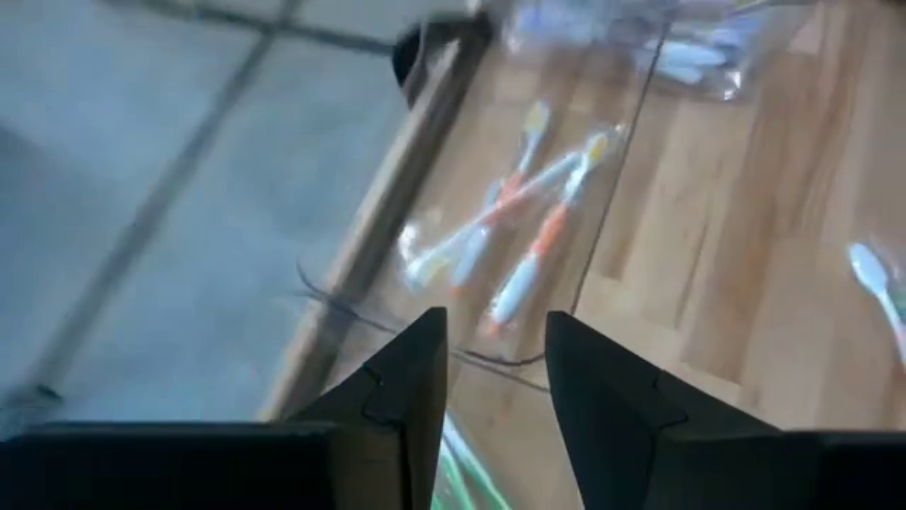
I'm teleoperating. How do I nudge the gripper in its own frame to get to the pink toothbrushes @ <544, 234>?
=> right 2.3 in / down 1.9 in / forward 9.7 in
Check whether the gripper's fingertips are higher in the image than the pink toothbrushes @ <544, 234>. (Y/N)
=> N
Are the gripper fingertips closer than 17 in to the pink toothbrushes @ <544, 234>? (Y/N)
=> Y
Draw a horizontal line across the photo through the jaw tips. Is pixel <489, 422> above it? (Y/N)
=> N
